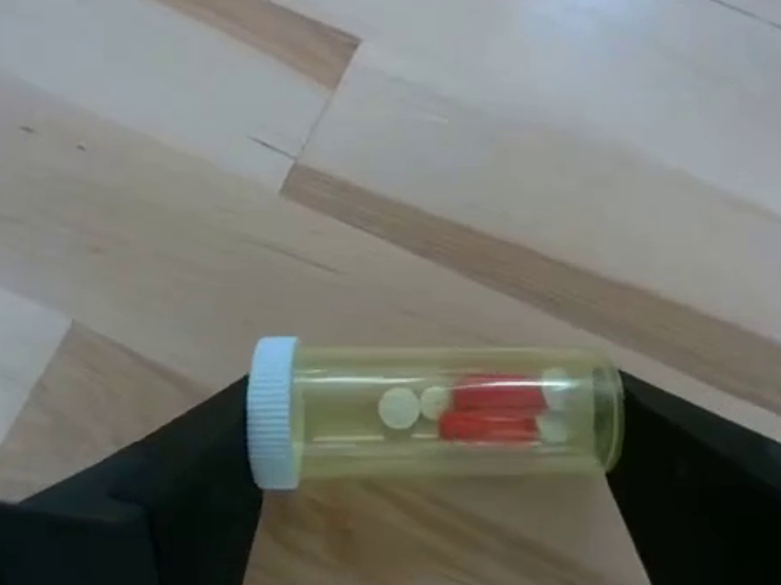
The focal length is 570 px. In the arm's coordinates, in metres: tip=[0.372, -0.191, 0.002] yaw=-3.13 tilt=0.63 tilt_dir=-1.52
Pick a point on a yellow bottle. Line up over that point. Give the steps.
Yellow bottle: pixel (436, 410)
Going straight down, the gripper lands at: (440, 398)
Error right in the picture ≈ -0.002 m
Error up in the picture ≈ -0.004 m
Picture right, in the arm's axes = (cos(yaw), sin(yaw)) = (cos(-3.13), sin(-3.13)) = (-1.000, -0.012)
Picture up, in the arm's axes = (-sin(yaw), cos(yaw)) = (0.012, -1.000)
Move = error right · picture right + error up · picture up = -0.002 · (-1.000, -0.012) + (-0.004) · (0.012, -1.000) = (0.002, 0.004) m
Target = tip + move = (0.372, -0.191) + (0.002, 0.004) = (0.374, -0.187) m
Length of the move = √(0.002² + 0.004²) = 0.004 m
Lined up before the move (within 0.02 m)? 0.004 < 0.02, so yes
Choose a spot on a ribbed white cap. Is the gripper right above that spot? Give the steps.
Ribbed white cap: pixel (275, 410)
Going straight down, the gripper lands at: (440, 398)
Error right in the picture ≈ -0.028 m
Error up in the picture ≈ -0.004 m
Picture right, in the arm's axes = (cos(yaw), sin(yaw)) = (cos(-3.13), sin(-3.13)) = (-1.000, -0.012)
Picture up, in the arm's axes = (-sin(yaw), cos(yaw)) = (0.012, -1.000)
Move = error right · picture right + error up · picture up = -0.028 · (-1.000, -0.012) + (-0.004) · (0.012, -1.000) = (0.028, 0.004) m
Target = tip + move = (0.372, -0.191) + (0.028, 0.004) = (0.400, -0.187) m
Length of the move = √(0.028² + 0.004²) = 0.028 m
Lined up (within 0.02 m)? 0.028 ≥ 0.02, so no
